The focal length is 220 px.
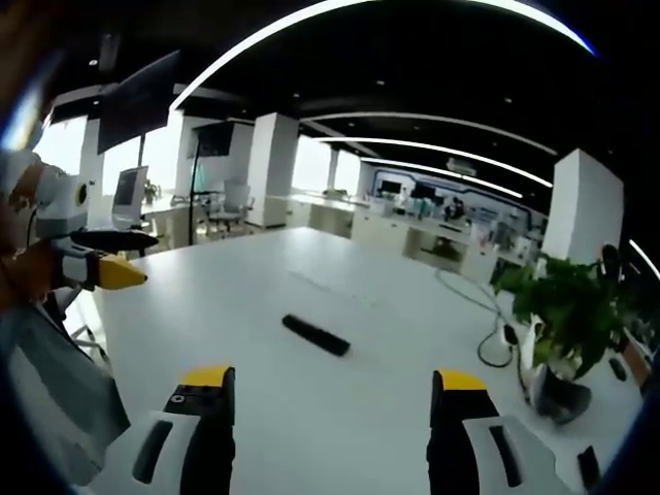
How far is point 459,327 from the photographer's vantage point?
511 mm

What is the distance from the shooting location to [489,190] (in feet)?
14.010

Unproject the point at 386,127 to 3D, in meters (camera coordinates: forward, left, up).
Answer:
(3.886, -1.173, 2.950)

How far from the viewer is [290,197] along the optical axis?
393.3cm

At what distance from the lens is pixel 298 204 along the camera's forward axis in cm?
367.1

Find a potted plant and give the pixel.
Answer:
(563, 309)

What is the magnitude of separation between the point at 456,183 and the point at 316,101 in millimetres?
3970

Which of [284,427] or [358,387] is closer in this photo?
[284,427]

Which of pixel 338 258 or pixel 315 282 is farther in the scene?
pixel 338 258

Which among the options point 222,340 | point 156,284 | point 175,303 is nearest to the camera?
point 222,340

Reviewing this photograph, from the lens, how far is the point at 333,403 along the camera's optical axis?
27.9 cm

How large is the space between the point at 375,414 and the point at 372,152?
6120mm

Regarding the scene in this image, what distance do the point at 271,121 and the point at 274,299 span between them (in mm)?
4233

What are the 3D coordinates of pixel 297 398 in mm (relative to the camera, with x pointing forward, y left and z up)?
(279, 50, -198)

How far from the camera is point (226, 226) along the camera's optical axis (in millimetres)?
3227

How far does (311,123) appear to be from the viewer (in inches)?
169.55

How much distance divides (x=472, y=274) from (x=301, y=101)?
3.861 meters

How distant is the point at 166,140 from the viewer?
2.580m
